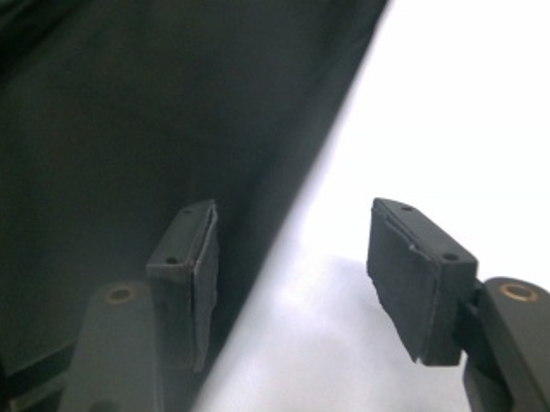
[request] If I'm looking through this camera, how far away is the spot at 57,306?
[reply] approx. 144 millimeters
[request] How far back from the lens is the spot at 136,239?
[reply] approx. 160 millimeters
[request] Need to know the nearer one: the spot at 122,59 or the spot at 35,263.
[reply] the spot at 35,263
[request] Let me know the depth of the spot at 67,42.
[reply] approx. 195 millimeters
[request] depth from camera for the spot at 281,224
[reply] approx. 148 millimeters
